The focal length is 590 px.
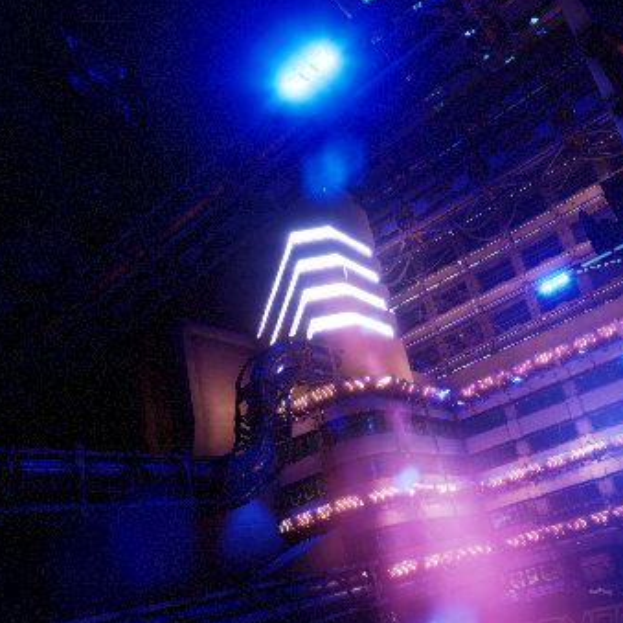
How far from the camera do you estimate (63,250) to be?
40.1m

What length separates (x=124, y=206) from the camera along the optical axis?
228ft

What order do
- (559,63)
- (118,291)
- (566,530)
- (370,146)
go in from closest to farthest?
1. (370,146)
2. (118,291)
3. (566,530)
4. (559,63)

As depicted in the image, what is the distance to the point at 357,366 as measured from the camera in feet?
137

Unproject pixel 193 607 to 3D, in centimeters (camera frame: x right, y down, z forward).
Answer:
(-445, 1143, 2190)

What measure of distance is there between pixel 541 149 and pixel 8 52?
45675 millimetres

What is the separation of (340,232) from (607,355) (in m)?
22.8

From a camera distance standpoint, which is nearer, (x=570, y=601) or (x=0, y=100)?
(x=570, y=601)

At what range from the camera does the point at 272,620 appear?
73.7ft

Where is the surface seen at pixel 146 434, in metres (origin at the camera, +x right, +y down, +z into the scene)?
(-11.02, 8.69, 40.96)

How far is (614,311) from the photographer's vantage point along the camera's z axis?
41.8m

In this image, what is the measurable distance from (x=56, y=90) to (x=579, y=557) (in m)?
62.1

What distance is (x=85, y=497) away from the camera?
23.2 metres

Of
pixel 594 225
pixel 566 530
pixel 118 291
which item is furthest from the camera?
pixel 566 530

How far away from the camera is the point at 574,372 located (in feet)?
137

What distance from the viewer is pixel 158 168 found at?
71067 millimetres

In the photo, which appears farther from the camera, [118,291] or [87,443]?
[87,443]

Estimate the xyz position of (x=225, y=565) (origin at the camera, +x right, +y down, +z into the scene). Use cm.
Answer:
(-515, 1556, 3484)

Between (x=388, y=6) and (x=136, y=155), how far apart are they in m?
66.7

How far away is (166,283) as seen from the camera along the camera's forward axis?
27.7 meters

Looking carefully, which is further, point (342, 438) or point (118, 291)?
point (342, 438)

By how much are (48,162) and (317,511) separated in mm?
33016

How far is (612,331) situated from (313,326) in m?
21.8
